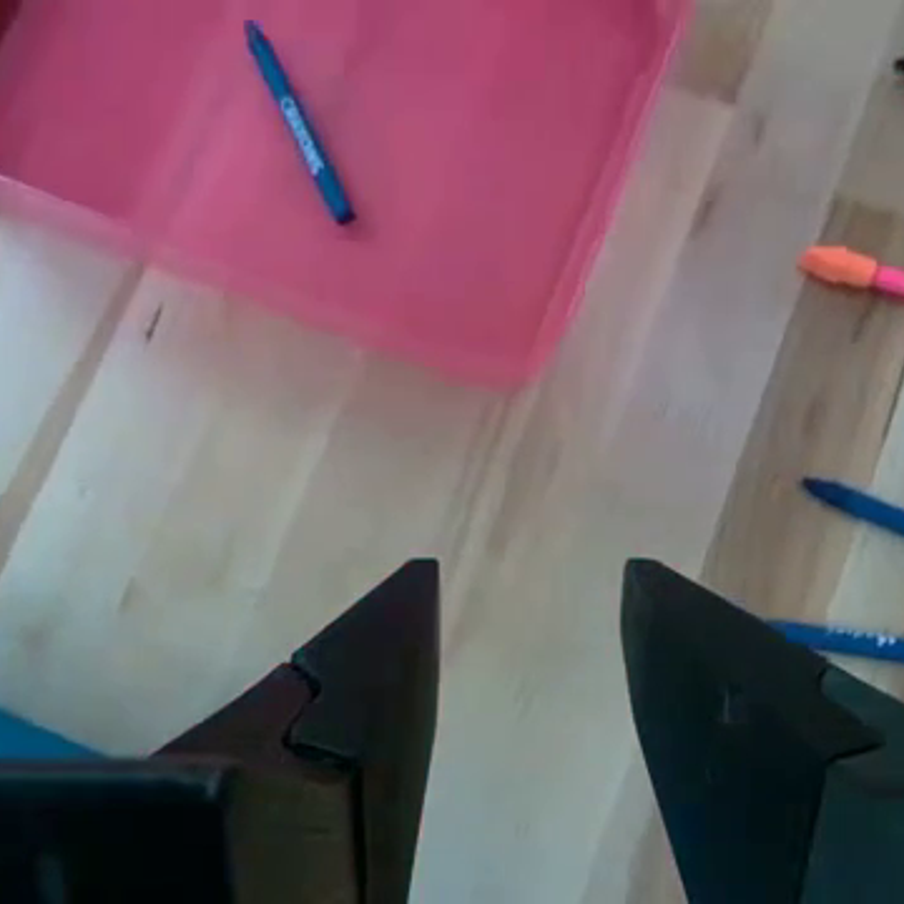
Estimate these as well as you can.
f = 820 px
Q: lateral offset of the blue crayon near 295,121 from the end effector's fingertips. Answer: left 3 inches
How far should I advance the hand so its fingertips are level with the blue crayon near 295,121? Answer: 9 inches
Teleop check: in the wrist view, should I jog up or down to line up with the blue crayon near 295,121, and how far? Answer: up 3 inches
